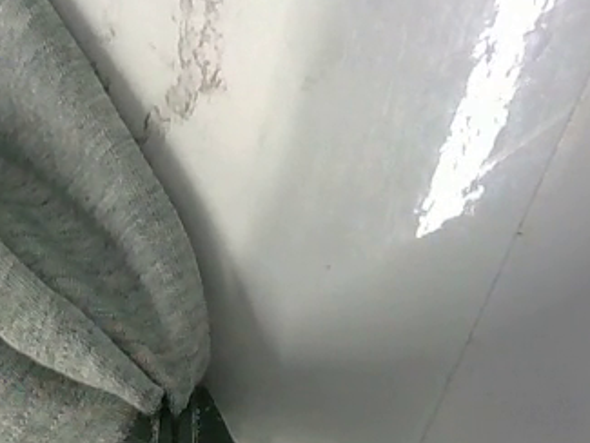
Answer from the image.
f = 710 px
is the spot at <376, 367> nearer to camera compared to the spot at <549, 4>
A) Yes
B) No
B
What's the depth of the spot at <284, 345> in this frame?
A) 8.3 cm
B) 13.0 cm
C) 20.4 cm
B
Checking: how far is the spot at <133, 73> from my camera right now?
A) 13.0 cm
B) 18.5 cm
A
